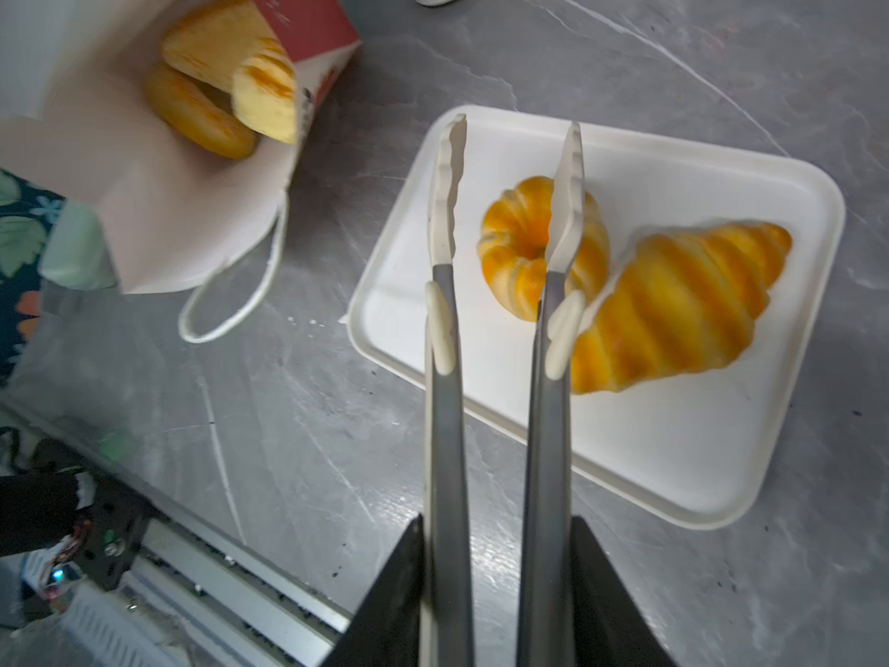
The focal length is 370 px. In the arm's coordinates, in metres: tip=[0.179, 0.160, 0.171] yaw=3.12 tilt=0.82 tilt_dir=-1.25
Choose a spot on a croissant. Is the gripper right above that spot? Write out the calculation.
Croissant: pixel (683, 304)
Where the gripper would land: (490, 535)
Offset right in the picture ≈ 0.068 m
Offset up in the picture ≈ 0.086 m
Picture right, in the arm's axes = (cos(yaw), sin(yaw)) = (cos(3.12), sin(3.12)) = (-1.000, 0.022)
Picture up, in the arm's axes = (-sin(yaw), cos(yaw)) = (-0.022, -1.000)
Move = offset right × picture right + offset up × picture up = 0.068 × (-1.000, 0.022) + 0.086 × (-0.022, -1.000) = (-0.070, -0.085) m
Target = tip + move = (0.179, 0.160) + (-0.070, -0.085) = (0.109, 0.075) m
Distance to move = √((-0.070)² + (-0.085)²) = 0.110 m
Lined up (within 0.02 m)? 0.110 ≥ 0.02, so no
